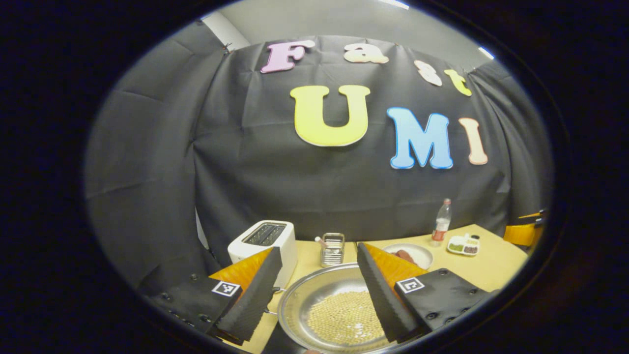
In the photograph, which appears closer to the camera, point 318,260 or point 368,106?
point 318,260

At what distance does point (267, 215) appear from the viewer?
0.656 metres

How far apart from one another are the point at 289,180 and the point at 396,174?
1.522 ft

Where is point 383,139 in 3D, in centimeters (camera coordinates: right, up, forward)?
(29.5, 19.6, 60.7)

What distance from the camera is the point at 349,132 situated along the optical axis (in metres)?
0.609

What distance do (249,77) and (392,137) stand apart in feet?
2.585

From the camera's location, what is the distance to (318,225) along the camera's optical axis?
656 millimetres

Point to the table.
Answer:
[491,268]

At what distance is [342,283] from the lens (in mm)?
286

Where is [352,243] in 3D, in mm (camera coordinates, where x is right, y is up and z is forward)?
(169, -318, 628)

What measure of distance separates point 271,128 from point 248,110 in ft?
0.555

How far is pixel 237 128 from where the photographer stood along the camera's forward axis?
0.618m

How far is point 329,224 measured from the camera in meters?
0.653

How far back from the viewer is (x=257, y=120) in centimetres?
61.8

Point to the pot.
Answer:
(339, 309)

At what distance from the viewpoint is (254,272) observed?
0.088m

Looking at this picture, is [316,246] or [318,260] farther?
[316,246]

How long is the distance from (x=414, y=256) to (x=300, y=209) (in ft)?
1.721
